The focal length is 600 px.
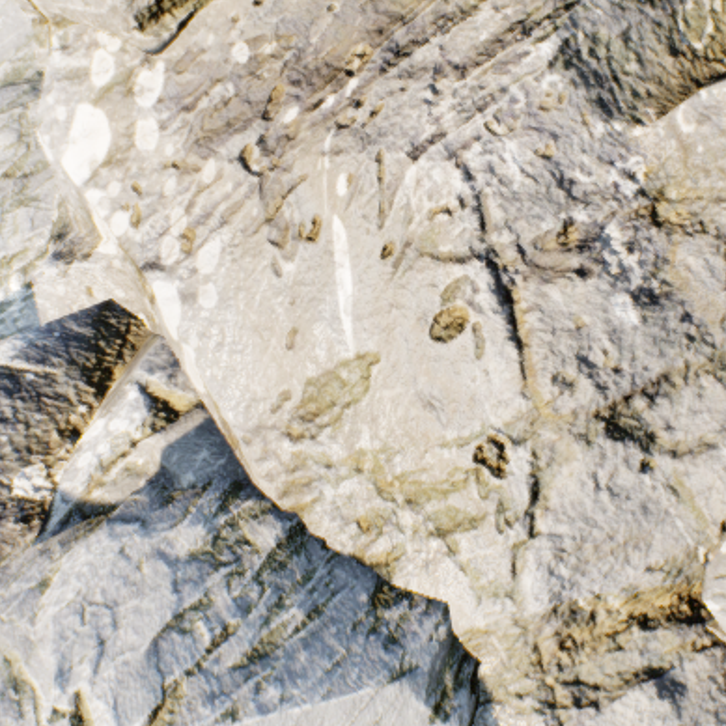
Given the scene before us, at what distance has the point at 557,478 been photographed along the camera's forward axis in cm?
659

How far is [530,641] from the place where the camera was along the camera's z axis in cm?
686

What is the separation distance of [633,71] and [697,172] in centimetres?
141

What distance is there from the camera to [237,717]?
20.5ft

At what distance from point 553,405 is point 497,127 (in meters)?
3.16

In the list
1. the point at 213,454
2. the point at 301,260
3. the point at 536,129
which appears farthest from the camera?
the point at 213,454

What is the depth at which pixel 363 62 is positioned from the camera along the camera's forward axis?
6.99 m

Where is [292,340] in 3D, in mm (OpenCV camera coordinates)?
(-821, -308, 7191)

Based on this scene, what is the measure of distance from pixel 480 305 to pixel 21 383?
5.97 metres

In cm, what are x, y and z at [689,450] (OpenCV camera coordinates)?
(364, 94, 661)

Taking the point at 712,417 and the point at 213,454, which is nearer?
the point at 712,417

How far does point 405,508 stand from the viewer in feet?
22.9

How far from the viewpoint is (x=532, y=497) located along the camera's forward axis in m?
6.56

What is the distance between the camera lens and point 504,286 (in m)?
6.45

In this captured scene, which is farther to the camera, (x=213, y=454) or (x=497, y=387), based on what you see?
(x=213, y=454)

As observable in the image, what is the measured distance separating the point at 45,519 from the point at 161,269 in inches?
130

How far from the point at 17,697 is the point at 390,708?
12.1 ft

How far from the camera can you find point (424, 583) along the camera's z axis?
6965mm

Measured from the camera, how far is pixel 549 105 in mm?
6373

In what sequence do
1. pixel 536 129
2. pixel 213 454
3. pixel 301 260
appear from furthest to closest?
pixel 213 454, pixel 301 260, pixel 536 129

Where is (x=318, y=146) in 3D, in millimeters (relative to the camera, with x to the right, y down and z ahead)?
(-527, -2605, 6883)

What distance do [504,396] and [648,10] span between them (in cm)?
490
